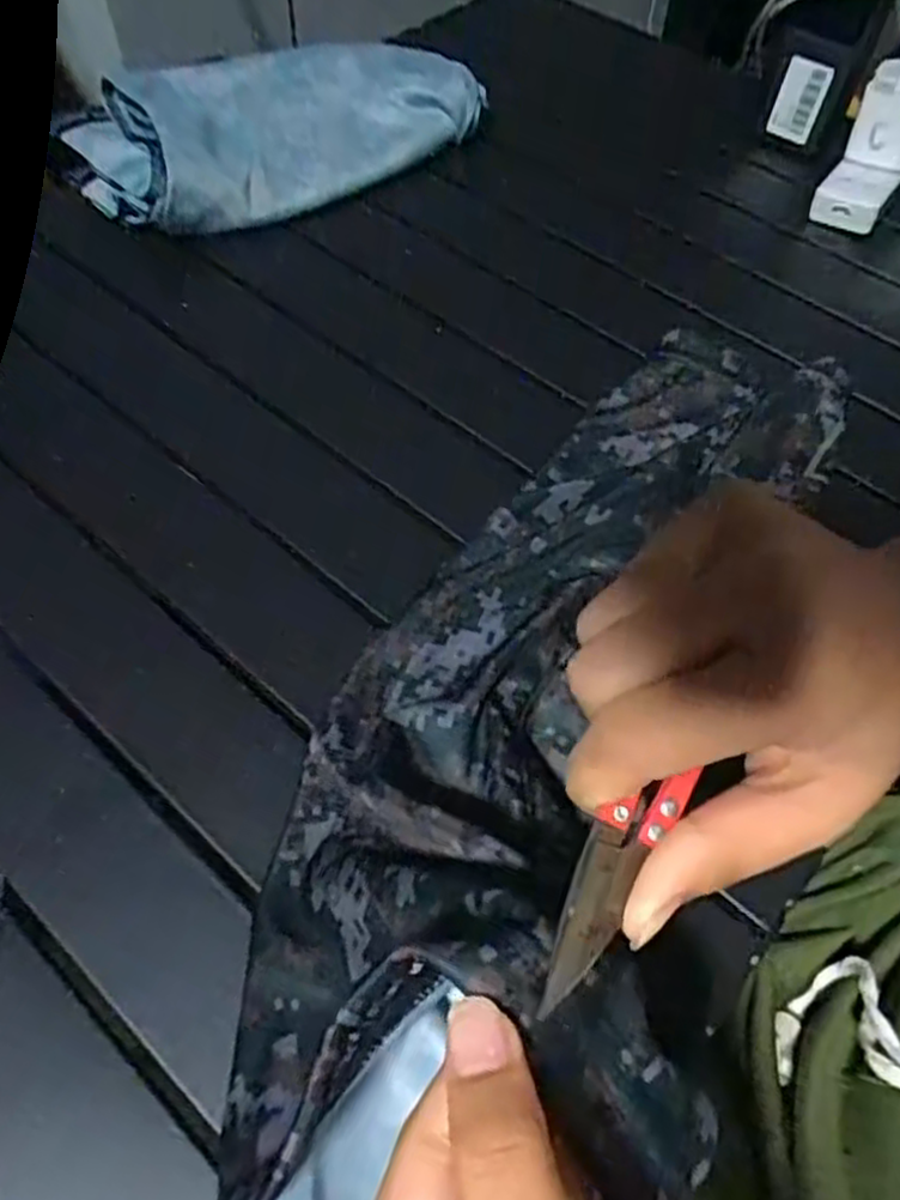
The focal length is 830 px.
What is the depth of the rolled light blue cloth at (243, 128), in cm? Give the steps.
Endpoints: (59, 167), (486, 108)
True size ≈ 28.6 cm
Apparent size = √((486 − 59)² + (167 − 108)²) = 431 px
Depth = focal length × true size ÷ apparent size = 830 × 28.6 ÷ 431 = 55.1 cm
